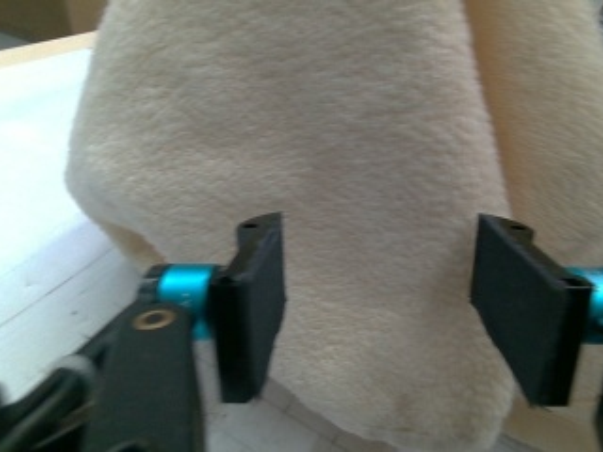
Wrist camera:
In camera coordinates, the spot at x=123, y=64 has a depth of 16.2 cm.
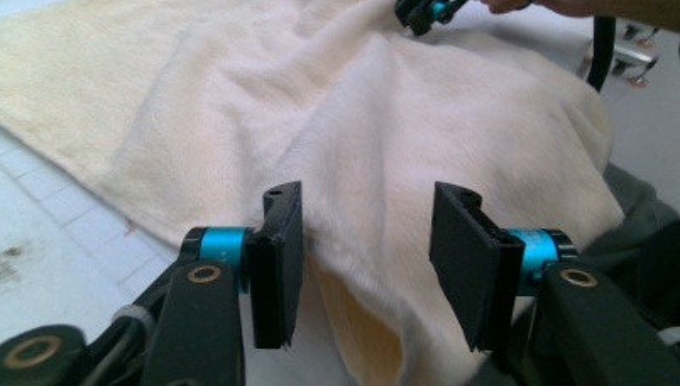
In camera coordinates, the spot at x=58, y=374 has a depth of 4.8 cm.
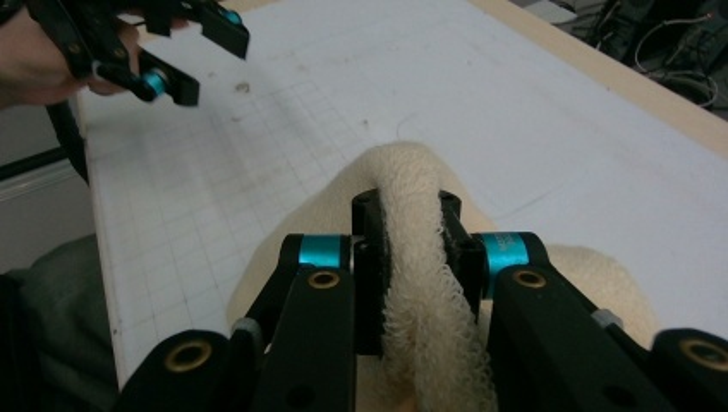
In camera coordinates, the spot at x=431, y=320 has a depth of 8.0 cm.
